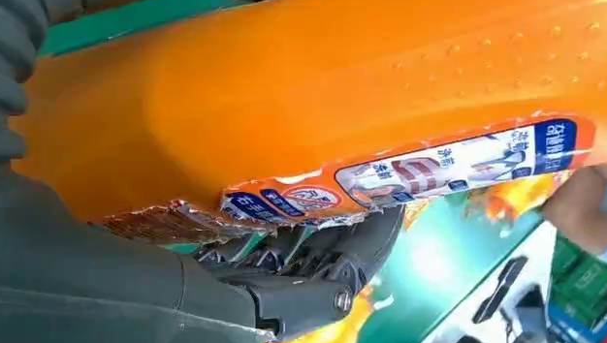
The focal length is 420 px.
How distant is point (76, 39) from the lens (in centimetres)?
21.3

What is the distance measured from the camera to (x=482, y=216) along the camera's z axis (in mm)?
590

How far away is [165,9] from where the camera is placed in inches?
9.06

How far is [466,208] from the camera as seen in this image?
0.538 m

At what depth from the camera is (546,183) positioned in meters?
0.482
